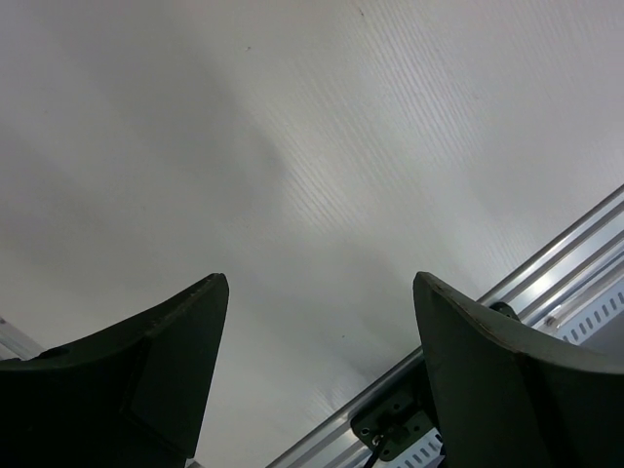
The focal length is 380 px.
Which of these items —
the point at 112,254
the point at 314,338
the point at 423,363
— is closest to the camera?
the point at 112,254

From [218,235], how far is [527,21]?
0.980 ft

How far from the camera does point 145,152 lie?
269 millimetres

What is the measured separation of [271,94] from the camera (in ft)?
0.906

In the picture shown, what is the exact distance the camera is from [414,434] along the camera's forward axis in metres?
0.395

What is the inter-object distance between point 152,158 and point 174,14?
97 millimetres

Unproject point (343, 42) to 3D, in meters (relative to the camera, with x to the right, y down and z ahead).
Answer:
(0.020, -0.140, 0.276)

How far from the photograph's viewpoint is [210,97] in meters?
0.268

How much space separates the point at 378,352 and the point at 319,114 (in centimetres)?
22.5

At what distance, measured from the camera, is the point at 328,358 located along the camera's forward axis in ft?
1.160

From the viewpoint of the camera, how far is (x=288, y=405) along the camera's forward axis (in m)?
0.359

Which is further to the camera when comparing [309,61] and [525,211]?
[525,211]

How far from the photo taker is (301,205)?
0.306 meters

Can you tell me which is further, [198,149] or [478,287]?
[478,287]

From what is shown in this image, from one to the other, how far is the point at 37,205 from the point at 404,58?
28.7cm

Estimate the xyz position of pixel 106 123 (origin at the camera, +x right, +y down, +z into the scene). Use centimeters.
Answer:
(-14.4, -7.6, 25.8)

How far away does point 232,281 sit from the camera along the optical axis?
0.312 metres

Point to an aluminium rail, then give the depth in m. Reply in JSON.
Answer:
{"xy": [545, 283], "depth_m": 0.383}
